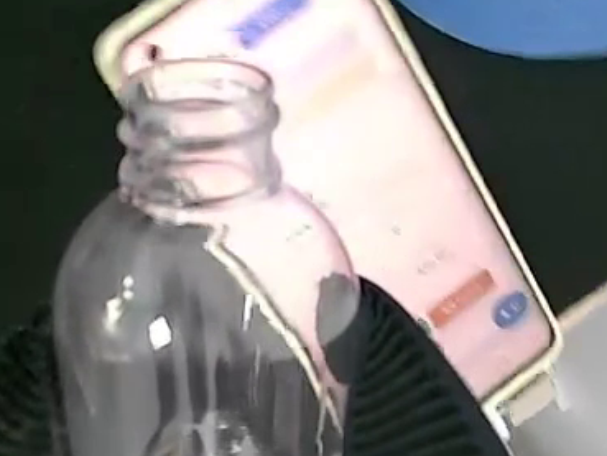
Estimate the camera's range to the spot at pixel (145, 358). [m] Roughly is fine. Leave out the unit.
0.10
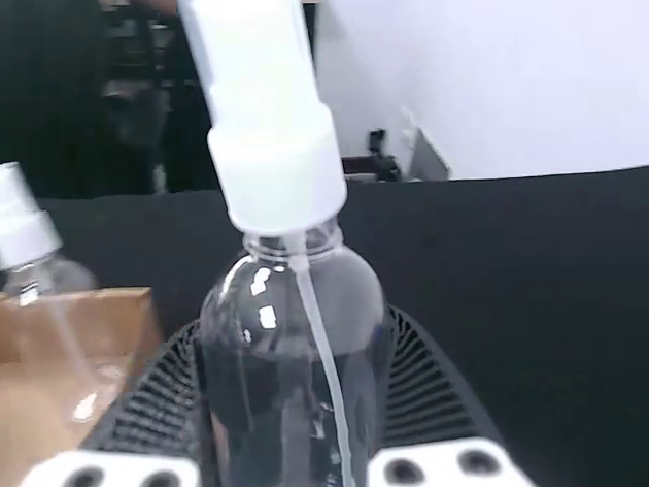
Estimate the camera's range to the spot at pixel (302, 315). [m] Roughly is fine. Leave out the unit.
0.10
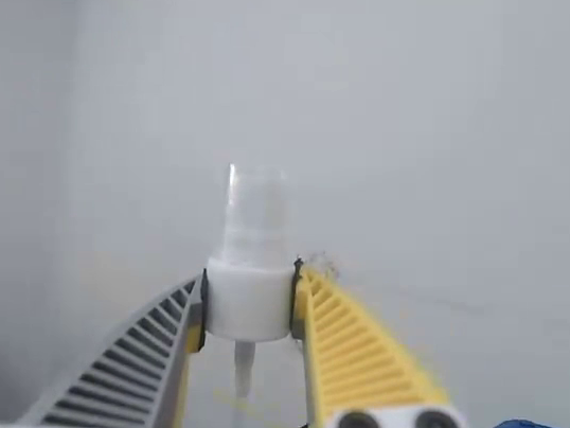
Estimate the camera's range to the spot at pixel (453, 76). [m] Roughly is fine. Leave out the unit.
0.54
